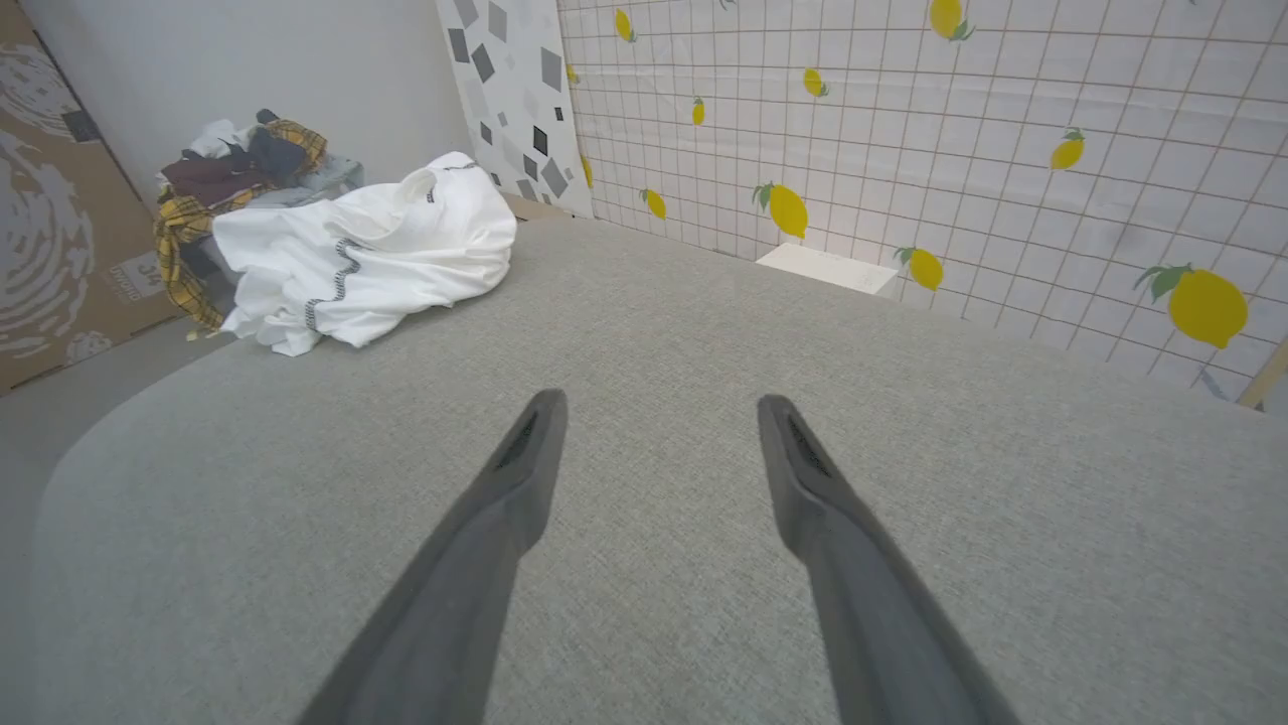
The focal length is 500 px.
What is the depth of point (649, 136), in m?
1.04
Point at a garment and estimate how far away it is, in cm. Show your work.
Position in the image: (364, 258)
Edges: (235, 296), (514, 220)
Apparent size = √((514 - 235)² + (296 - 220)²) = 289 px
Actual size ≈ 21.2 cm
Depth = focal length × actual size / apparent size = 500 × 21.2 / 289 = 36.7 cm
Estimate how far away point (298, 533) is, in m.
0.23
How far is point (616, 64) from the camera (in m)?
1.01
